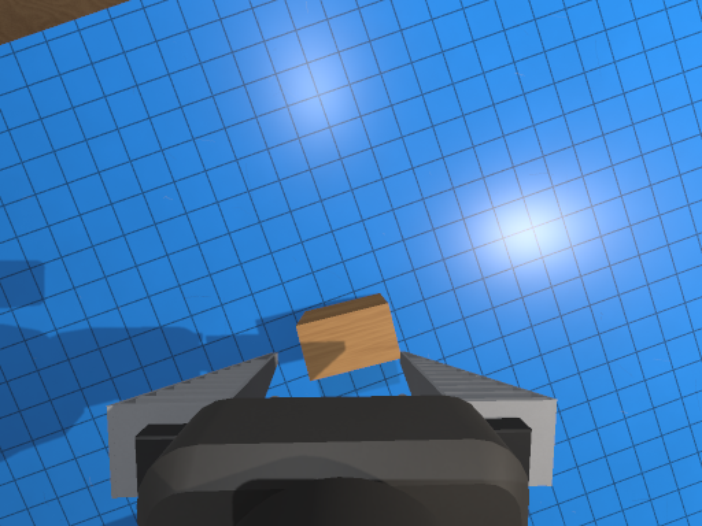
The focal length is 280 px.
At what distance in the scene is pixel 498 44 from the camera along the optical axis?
8.46 inches

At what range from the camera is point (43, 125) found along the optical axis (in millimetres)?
209

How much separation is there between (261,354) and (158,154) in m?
0.173

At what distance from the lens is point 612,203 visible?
0.732ft

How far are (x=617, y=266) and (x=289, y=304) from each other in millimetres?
267

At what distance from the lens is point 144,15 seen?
207mm

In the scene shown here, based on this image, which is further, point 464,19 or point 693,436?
point 693,436

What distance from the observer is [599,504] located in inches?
9.24

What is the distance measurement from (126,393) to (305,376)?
0.141 metres

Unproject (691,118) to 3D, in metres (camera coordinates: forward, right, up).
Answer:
(0.222, 0.272, 0.115)

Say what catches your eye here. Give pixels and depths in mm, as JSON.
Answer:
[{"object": "block", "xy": [347, 336], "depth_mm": 179}]

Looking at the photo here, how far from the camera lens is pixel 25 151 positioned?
0.686ft

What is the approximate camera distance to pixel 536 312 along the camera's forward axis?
22.6 centimetres

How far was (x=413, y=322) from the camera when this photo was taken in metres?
0.223

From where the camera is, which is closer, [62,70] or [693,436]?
[62,70]

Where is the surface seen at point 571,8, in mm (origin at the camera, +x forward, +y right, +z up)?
(215, 170, 197)

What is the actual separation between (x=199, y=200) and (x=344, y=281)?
0.422 ft
